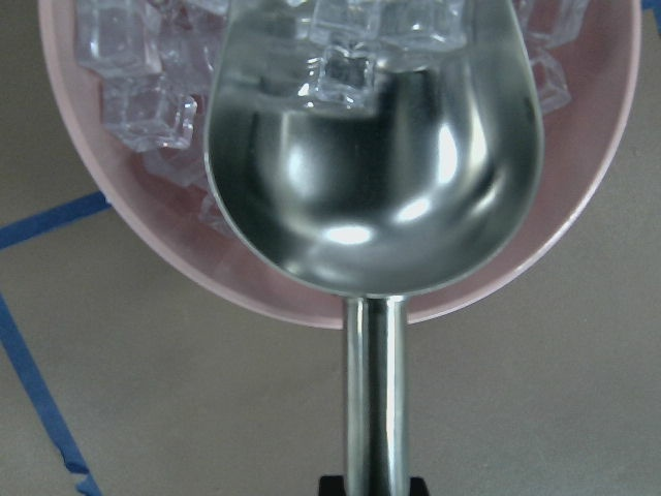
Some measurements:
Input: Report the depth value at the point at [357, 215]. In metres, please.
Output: 0.15m
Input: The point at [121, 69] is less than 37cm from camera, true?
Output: Yes
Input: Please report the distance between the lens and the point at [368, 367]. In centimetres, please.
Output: 13cm
